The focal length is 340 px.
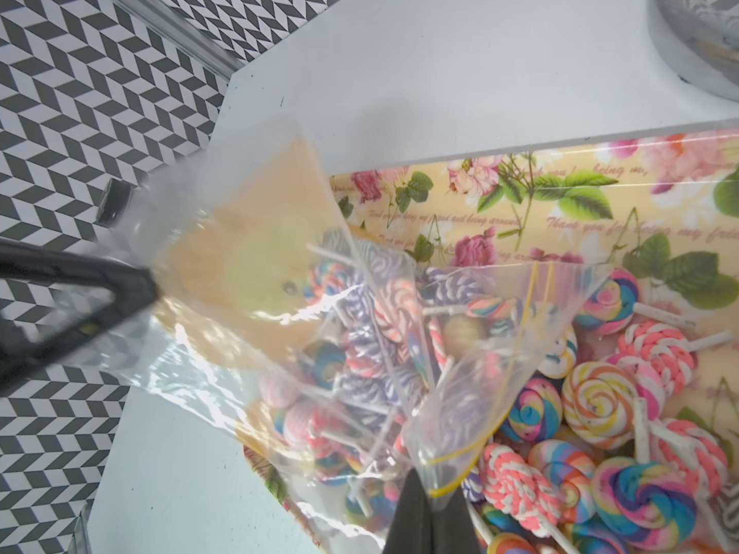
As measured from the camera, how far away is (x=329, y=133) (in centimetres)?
34.4

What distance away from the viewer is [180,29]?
0.590m

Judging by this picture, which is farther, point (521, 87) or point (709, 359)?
point (521, 87)

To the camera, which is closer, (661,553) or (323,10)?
(661,553)

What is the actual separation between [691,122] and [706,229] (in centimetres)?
4.9

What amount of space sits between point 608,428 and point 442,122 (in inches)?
7.87

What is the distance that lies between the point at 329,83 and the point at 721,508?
1.350 ft

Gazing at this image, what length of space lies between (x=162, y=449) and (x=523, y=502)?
1.399ft

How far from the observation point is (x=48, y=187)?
0.541 metres

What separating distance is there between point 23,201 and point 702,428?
735mm

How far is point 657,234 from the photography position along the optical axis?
5.05 inches

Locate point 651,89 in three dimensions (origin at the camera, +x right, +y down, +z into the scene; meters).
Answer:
(0.131, -0.082, 0.149)

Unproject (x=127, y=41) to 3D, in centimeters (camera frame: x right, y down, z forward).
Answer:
(-36.8, -33.6, 58.1)

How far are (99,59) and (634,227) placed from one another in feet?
2.366

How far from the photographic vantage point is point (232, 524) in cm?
27.6

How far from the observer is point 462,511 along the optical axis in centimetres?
7.1

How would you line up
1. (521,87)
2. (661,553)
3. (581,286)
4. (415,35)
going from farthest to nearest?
(415,35) > (521,87) > (581,286) > (661,553)

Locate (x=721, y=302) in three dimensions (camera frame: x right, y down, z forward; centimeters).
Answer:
(12.5, 0.8, 10.8)

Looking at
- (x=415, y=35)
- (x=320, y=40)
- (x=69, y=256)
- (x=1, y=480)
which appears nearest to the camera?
(x=69, y=256)

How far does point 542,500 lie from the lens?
0.111 metres

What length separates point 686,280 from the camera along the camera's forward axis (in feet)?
0.385

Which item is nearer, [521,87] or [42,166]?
[521,87]

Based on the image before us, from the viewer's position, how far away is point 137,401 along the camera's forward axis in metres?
0.506
